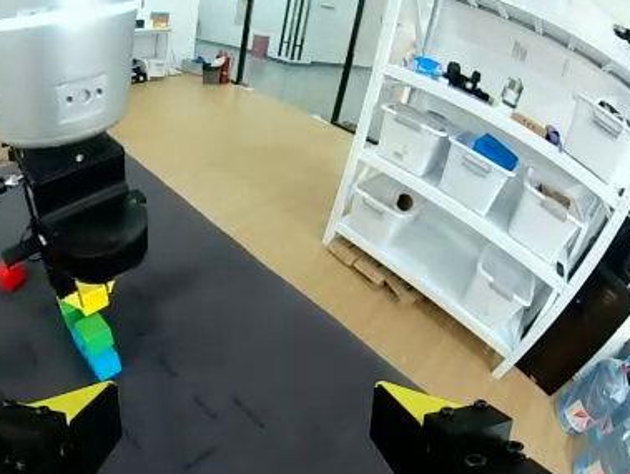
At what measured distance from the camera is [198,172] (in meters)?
2.174

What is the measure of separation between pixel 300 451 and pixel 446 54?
6.004ft

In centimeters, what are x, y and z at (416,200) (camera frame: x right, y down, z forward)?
(46.1, -16.8, 154.6)

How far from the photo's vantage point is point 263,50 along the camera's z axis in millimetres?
3690

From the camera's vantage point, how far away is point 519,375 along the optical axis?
56.96 inches

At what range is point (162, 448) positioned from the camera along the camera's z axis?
273 mm

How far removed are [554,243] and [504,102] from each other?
57.0cm

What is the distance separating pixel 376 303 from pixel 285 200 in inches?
34.51

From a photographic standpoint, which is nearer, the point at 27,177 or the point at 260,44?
the point at 27,177

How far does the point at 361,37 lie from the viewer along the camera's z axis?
2.983m

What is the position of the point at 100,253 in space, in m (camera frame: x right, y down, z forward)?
(-0.127, 0.008, 0.182)

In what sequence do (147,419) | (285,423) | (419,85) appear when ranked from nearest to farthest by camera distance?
(147,419) → (285,423) → (419,85)

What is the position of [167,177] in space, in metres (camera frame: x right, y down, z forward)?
(-0.911, -0.389, 2.043)

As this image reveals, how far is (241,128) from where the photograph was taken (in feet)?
9.536

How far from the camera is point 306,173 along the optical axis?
2479mm

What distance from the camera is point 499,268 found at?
1.447m

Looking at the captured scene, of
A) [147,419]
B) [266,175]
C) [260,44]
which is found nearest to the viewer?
[147,419]

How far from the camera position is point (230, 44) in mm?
3850

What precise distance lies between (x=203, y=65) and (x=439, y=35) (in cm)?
321.5

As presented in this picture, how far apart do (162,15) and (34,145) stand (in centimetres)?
455.6

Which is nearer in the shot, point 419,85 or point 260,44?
point 419,85

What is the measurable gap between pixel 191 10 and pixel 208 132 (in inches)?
94.82

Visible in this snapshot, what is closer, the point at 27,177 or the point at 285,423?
the point at 27,177
